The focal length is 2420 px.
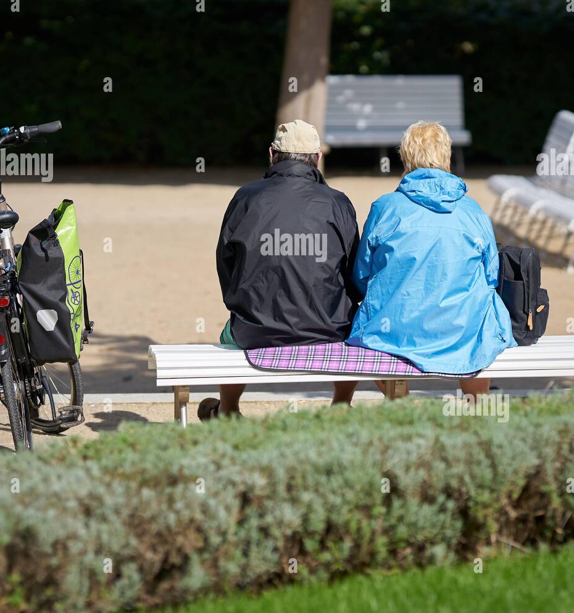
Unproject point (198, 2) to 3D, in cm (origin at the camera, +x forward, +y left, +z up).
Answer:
(3066, 112, 387)

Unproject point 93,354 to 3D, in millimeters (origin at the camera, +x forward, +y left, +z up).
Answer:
(15556, 1244, -311)

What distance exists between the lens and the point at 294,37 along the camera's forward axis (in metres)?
29.9

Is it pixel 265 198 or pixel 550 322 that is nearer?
pixel 265 198

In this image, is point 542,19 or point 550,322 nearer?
point 550,322

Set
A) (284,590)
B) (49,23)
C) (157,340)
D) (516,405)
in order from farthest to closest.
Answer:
(49,23) > (157,340) > (516,405) > (284,590)

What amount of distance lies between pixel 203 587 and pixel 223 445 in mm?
605

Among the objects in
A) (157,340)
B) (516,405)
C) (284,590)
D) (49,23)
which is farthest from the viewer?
(49,23)

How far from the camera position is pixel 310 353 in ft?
34.3

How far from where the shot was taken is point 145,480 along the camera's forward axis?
25.4 feet

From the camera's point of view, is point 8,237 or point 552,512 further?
point 8,237

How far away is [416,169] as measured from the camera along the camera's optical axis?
35.6 feet

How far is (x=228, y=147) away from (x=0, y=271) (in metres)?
22.7

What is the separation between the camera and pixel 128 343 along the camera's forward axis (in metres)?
16.0

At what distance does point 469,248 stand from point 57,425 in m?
2.04

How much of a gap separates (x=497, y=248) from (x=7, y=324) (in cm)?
249

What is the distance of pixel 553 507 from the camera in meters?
8.55

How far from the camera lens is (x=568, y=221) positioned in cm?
2005

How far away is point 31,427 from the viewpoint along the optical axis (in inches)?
422

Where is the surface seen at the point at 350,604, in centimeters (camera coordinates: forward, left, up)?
(774, -20, -95)

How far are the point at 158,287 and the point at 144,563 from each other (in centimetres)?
1154

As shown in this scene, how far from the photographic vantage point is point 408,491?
813cm

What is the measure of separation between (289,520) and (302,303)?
2925 millimetres
